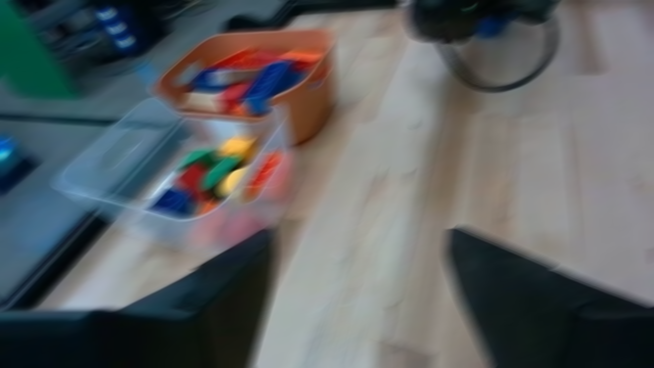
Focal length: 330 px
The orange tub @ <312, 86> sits 35.7cm from the camera.
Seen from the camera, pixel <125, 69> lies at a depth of 321.8cm.
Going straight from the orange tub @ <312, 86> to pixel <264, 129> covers 7.1cm.
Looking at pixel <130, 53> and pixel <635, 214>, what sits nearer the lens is pixel <635, 214>.
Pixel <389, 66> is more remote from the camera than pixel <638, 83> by 11.9cm.
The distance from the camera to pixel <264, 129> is 34.0cm.
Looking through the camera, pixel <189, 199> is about 33.6cm away.
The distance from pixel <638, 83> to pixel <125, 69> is 384.7cm.
